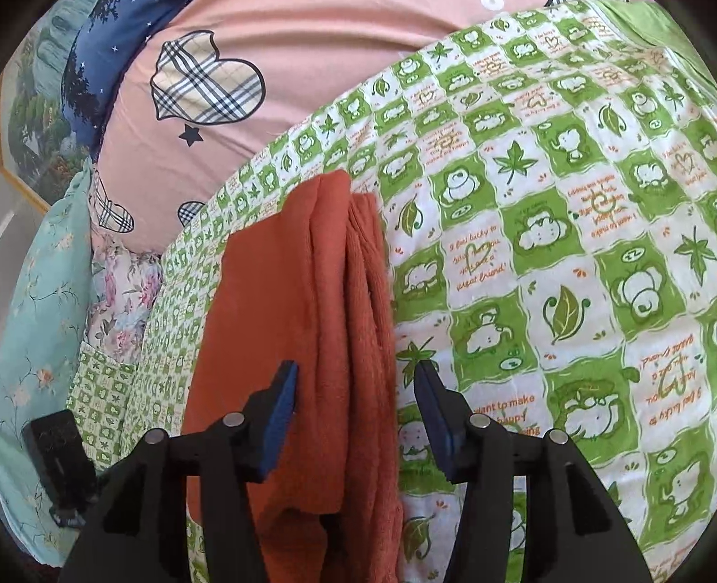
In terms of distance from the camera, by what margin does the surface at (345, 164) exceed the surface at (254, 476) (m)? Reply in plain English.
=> The surface at (345, 164) sits 0.217m further back.
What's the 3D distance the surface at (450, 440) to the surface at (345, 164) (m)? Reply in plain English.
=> It comes to 0.272m.
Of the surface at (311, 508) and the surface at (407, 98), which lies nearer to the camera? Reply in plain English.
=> That would be the surface at (311, 508).
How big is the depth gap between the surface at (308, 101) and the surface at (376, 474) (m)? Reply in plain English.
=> Approximately 0.215m.
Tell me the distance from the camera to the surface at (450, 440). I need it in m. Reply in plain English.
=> Somewhere near 0.071m.
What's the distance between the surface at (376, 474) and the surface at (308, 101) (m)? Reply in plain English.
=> Looks like 0.403m.
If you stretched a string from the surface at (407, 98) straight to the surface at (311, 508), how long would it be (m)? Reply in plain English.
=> About 0.335m.
